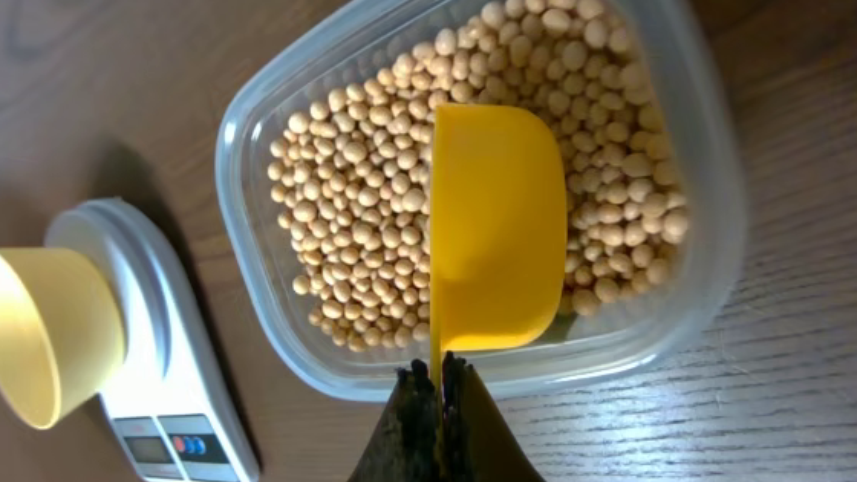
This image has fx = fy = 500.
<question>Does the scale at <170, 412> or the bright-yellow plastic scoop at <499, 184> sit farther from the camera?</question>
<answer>I think the scale.</answer>
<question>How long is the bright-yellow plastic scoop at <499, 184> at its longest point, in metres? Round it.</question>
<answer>It measures roughly 0.06 metres.</answer>
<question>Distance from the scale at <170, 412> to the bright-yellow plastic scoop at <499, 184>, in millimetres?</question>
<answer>Straight line: 336 millimetres.</answer>
